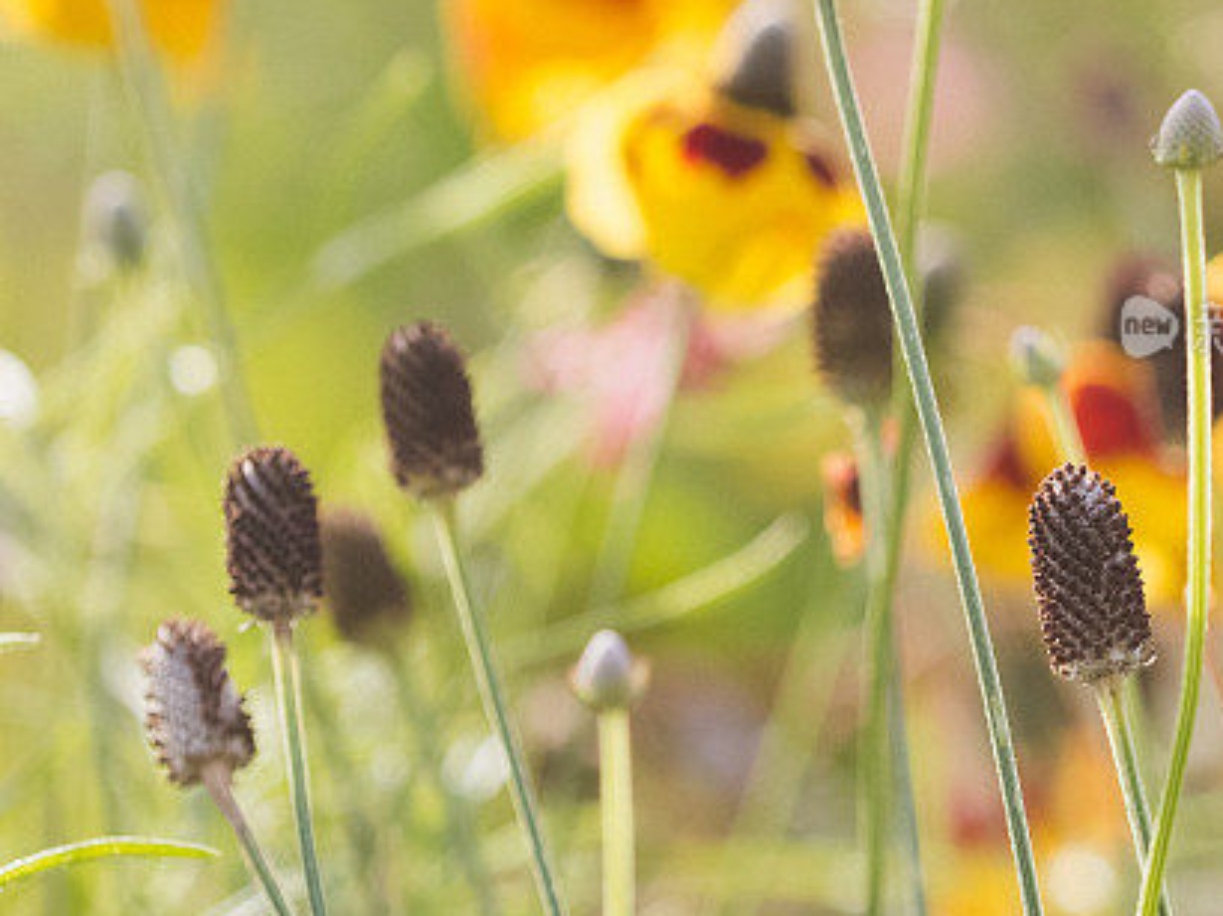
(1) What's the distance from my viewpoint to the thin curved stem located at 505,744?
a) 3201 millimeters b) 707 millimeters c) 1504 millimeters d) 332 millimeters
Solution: d)
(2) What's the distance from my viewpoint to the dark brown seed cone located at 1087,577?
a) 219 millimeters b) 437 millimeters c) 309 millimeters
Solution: c)
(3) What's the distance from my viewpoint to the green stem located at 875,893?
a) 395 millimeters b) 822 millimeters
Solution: a)
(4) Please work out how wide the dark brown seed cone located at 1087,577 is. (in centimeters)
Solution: 0.8 centimeters
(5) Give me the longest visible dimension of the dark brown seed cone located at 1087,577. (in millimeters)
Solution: 17 millimeters
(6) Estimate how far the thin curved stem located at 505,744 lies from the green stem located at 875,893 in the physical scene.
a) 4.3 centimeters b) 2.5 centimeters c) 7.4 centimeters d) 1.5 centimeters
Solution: c)
